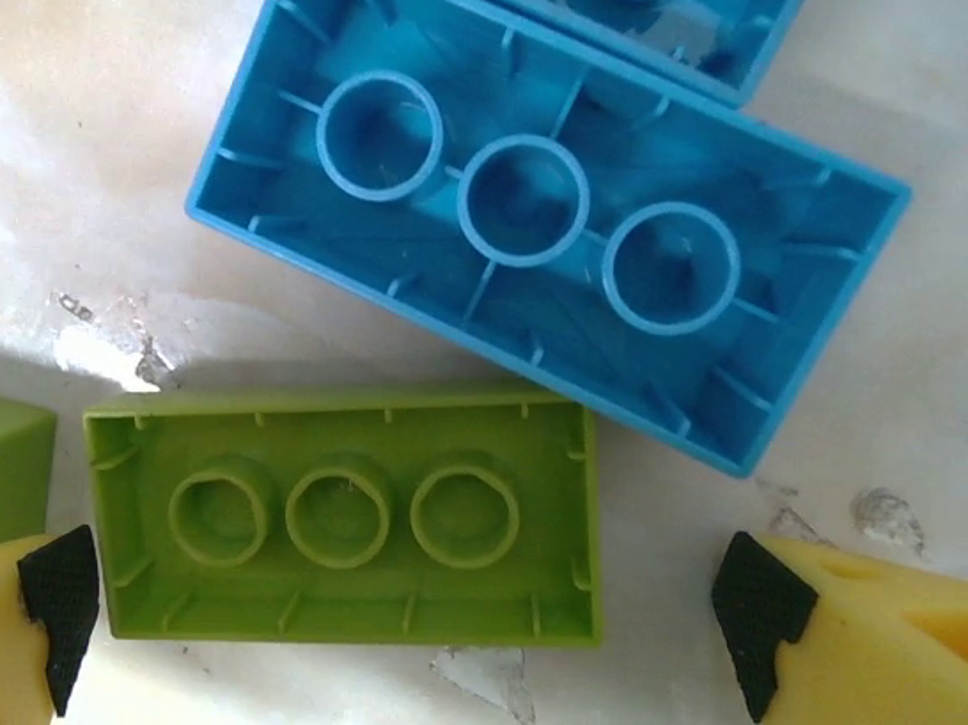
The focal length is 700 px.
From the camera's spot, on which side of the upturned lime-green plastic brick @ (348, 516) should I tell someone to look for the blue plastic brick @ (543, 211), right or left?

Right.

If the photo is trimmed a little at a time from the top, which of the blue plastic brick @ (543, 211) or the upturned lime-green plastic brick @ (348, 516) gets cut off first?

The blue plastic brick.

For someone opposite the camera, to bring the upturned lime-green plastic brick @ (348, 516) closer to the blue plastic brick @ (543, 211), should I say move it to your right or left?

Left.

